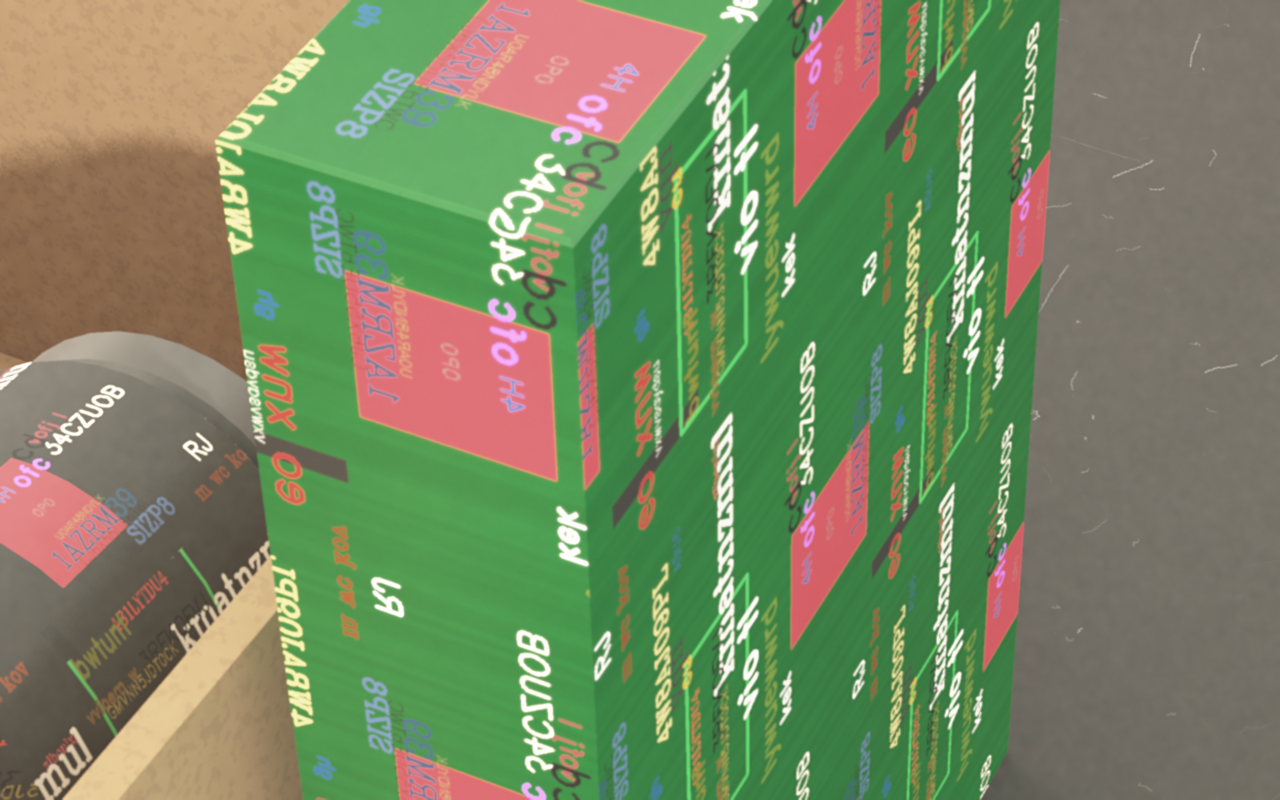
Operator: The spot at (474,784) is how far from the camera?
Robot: approx. 52.4 centimetres
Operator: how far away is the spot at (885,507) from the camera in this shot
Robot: approx. 60.5 centimetres
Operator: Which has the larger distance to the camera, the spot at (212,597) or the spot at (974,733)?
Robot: the spot at (974,733)
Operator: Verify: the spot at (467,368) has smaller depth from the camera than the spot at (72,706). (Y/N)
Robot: Y
